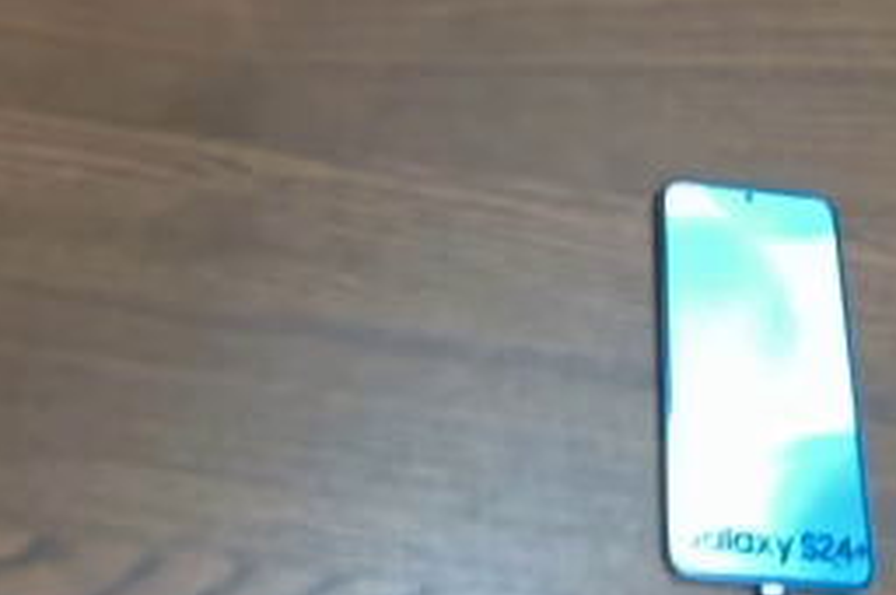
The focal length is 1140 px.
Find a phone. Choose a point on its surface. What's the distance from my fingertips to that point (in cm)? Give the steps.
Where the fingertips would meet: pixel (411, 551), depth ≈ 9.5 cm
Phone: pixel (764, 495), depth ≈ 41.6 cm
Ahead = object depth - fingertip depth = 41.6 - 9.5 = 32.1 cm
Right of the fingertips ≈ 12.6 cm
Down from the fingertips ≈ 9.3 cm
Straight-line distance = sqrt(ahead^2 + right^2 + down^2) = sqrt(32.1^2 + 12.6^2 + 9.3^2) = 35.7 cm
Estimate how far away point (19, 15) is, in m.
0.486
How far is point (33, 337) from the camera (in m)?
0.421
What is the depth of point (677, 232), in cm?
46.4
